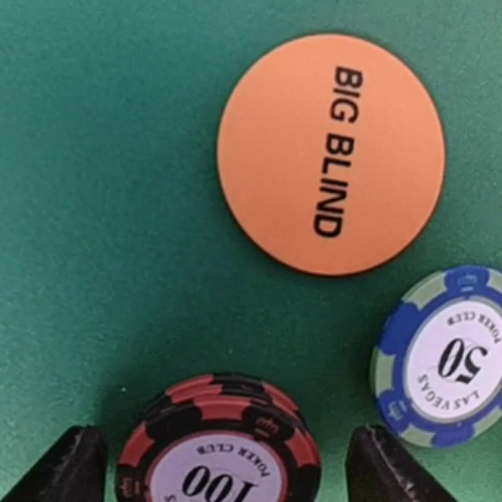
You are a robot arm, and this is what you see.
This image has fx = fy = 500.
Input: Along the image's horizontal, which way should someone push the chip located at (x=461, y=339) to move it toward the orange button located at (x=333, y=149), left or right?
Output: left
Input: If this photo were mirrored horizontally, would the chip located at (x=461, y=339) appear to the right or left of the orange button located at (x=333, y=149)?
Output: left
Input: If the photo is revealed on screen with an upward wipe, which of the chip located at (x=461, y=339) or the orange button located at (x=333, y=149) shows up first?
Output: the chip
